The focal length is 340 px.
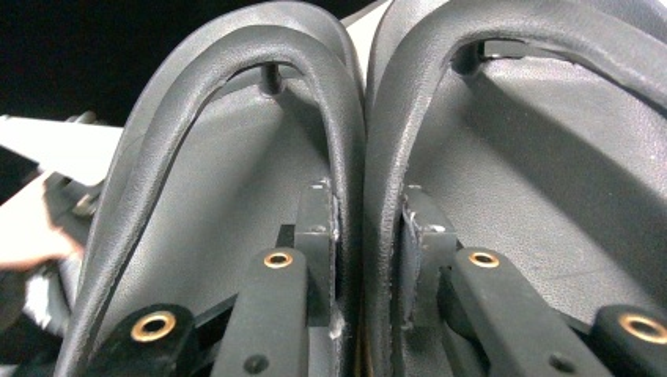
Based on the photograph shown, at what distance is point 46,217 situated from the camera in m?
0.277

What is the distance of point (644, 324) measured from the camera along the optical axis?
2.24 inches

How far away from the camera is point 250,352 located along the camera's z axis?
0.166 feet

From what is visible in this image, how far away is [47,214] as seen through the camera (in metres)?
0.276

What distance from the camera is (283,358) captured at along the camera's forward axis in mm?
50

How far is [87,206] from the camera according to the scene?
284 mm

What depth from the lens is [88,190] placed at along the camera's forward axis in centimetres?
28.2
